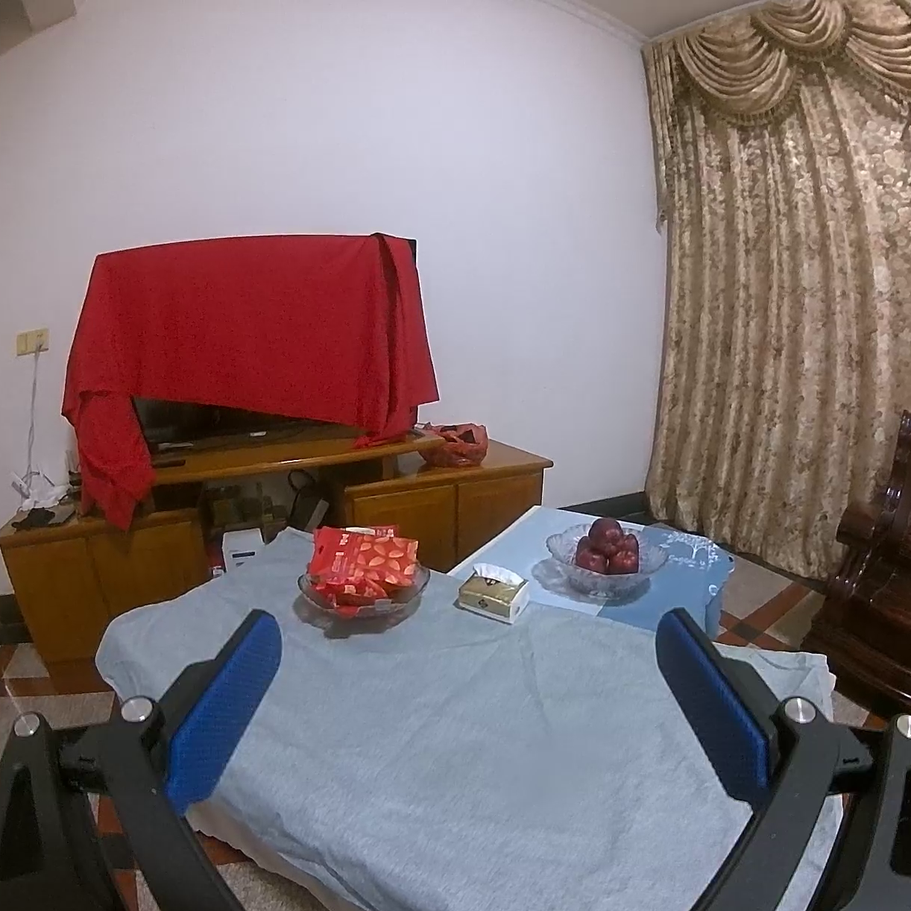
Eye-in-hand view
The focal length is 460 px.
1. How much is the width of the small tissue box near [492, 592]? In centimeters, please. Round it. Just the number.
13
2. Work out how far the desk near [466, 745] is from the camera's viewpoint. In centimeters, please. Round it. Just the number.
56
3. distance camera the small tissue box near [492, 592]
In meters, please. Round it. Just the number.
0.87
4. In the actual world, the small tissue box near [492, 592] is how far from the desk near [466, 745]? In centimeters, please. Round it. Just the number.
35
